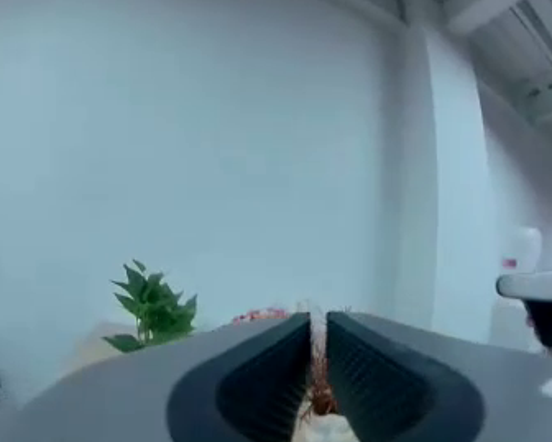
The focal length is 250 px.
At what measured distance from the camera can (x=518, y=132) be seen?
6.052ft

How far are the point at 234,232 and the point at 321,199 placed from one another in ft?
1.377

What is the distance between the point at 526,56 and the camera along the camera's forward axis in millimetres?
1430

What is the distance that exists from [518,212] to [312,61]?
2372 millimetres

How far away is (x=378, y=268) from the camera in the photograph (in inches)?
47.31

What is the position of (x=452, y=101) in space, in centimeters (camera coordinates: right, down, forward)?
(103.7, -71.3, 113.6)

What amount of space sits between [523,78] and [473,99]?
5.861ft

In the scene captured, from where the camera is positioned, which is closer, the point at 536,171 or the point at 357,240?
the point at 357,240

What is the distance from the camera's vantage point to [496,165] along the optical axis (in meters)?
1.637

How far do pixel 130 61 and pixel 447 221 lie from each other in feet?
5.355

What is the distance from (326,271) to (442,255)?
0.570 m

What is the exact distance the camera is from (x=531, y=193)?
1851 millimetres

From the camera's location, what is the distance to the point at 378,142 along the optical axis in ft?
4.057

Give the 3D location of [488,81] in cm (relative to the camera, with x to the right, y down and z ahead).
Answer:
(206.2, -137.1, 165.6)

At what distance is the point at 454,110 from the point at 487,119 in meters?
1.053

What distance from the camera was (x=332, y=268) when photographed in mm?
1127

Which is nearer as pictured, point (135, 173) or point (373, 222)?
point (135, 173)

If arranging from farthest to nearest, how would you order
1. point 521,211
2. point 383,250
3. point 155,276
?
point 521,211 > point 383,250 > point 155,276

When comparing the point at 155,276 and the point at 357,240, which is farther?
the point at 357,240

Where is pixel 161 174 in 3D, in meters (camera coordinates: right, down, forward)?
(-0.448, -0.172, 0.935)

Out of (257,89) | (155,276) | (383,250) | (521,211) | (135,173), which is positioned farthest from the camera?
(521,211)

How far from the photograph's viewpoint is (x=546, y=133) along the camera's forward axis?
215.1cm

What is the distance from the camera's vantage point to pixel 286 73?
1091 millimetres
